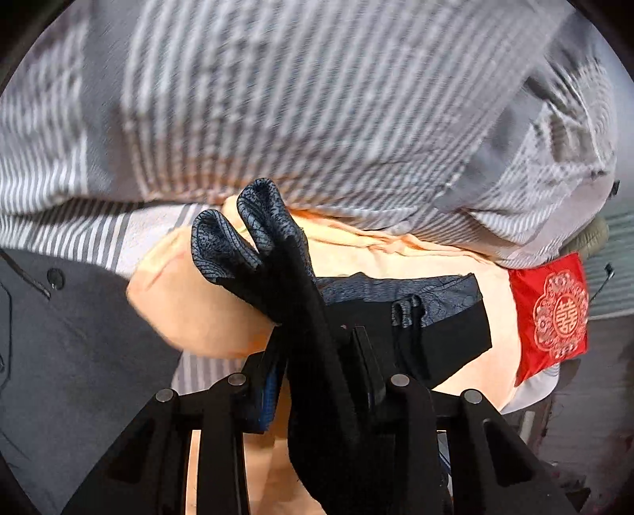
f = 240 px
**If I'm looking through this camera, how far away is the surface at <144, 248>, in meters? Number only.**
0.208

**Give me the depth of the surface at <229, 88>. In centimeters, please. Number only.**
12.4

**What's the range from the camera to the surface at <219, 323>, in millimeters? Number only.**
212

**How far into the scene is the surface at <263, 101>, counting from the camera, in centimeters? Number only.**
14.0

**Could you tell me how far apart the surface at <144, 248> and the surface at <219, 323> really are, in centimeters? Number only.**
11.3

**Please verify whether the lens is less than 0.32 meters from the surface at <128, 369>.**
Yes

